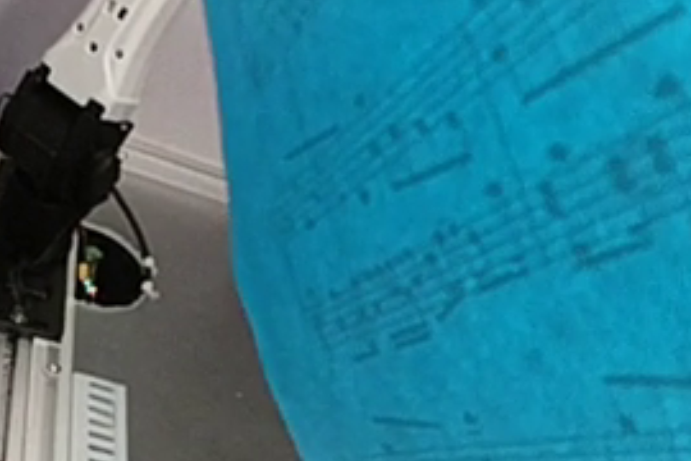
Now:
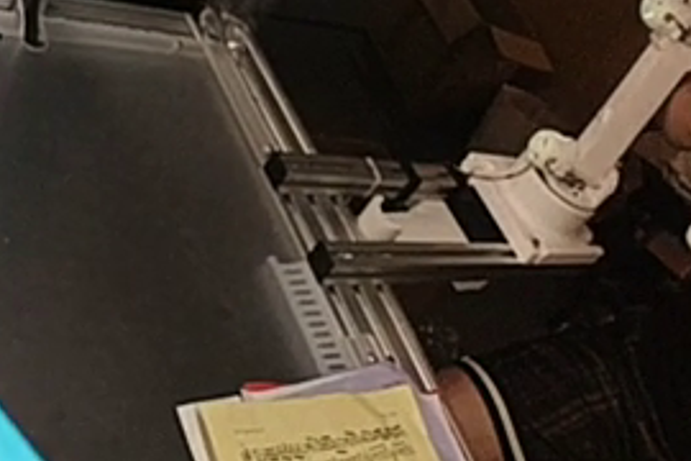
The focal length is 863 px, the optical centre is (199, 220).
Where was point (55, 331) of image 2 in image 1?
out of view
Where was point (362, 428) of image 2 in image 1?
out of view
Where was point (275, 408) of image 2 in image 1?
out of view
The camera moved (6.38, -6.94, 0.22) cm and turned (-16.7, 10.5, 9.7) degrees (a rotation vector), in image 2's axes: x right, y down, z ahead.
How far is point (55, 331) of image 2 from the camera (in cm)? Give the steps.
In image 1: out of view, so can't triangulate
Depth by eye ≈ 61.4 cm
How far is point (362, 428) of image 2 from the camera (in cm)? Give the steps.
In image 1: out of view, so can't triangulate
Depth by eye ≈ 66.1 cm
